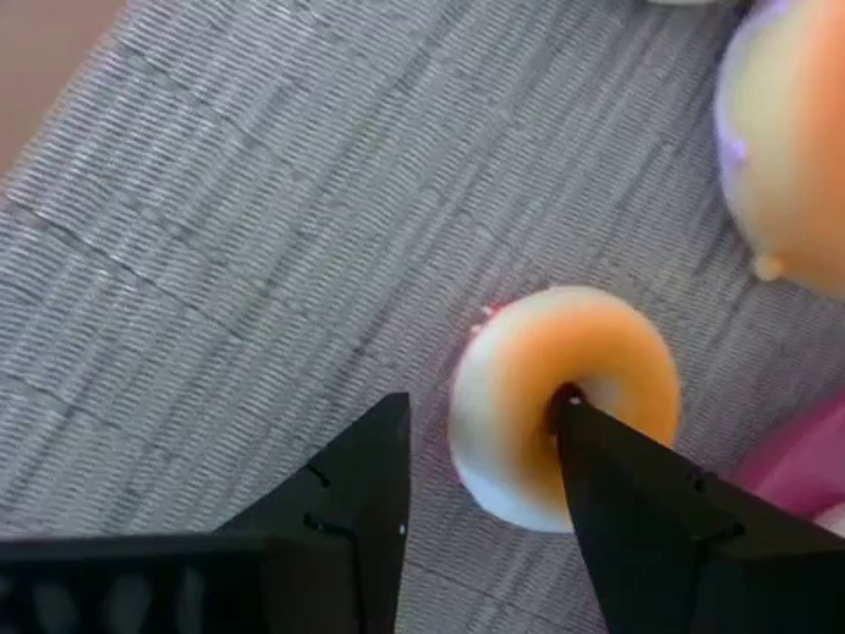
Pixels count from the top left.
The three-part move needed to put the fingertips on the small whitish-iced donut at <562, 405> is 1.2 cm to the right, 0.4 cm up and 0.2 cm back.
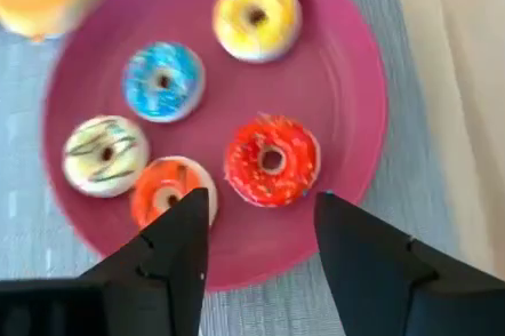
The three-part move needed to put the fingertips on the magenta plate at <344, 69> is 5.2 cm to the right, 2.3 cm up and 11.4 cm forward.
